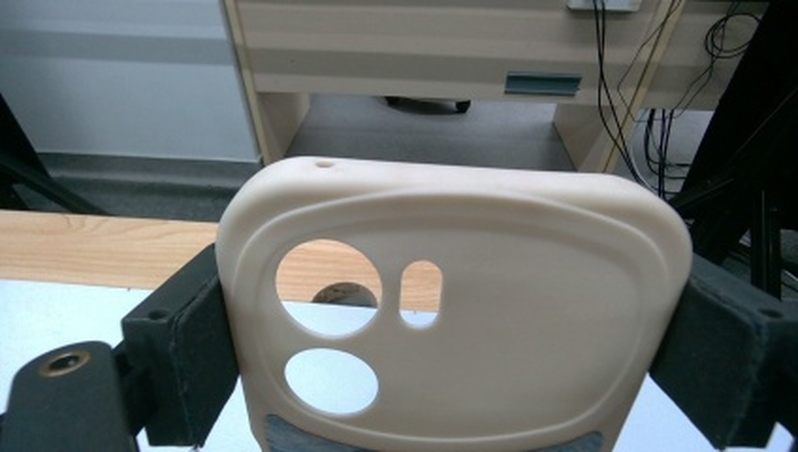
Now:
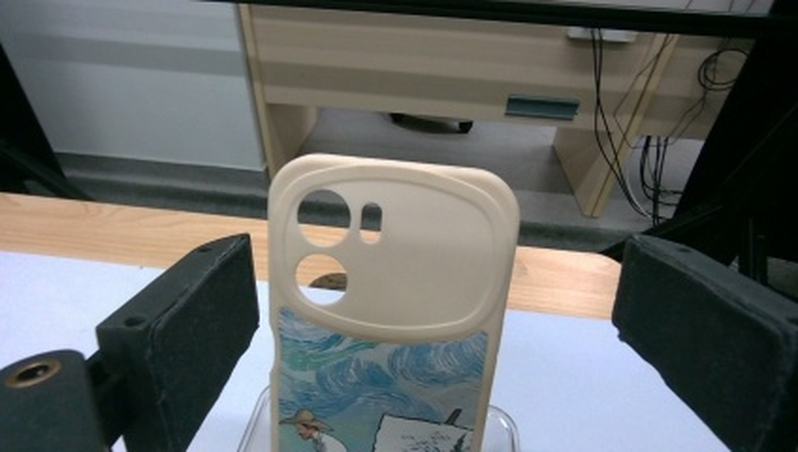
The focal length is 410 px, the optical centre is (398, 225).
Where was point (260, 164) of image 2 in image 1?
[255, 156]
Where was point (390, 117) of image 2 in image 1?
[385, 100]
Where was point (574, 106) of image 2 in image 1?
[576, 81]
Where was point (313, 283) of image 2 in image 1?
[316, 297]
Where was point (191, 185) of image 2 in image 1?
[185, 180]
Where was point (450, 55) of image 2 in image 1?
[446, 33]
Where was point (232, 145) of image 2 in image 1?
[224, 138]
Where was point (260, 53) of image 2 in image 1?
[247, 40]
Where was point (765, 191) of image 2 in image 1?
[778, 162]
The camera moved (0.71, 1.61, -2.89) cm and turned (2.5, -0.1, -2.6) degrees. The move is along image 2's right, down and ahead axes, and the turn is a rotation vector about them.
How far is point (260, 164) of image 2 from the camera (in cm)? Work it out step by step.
Same point in image 1: (255, 156)
Lens distortion: small
Corrected for the turn = (255, 156) rotated by (-2.5, 0.1, 2.6) degrees = (260, 168)
Disparity in y = 168 - 164 = 4 px, too small to triangulate
Depth ~ 146.3 cm
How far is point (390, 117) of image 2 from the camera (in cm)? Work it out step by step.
Same point in image 1: (385, 100)
Lens distortion: small
Corrected for the turn = (385, 100) rotated by (-2.5, 0.1, 2.6) degrees = (391, 119)
Disparity in y = 119 - 117 = 2 px, too small to triangulate
Depth ~ 206.5 cm
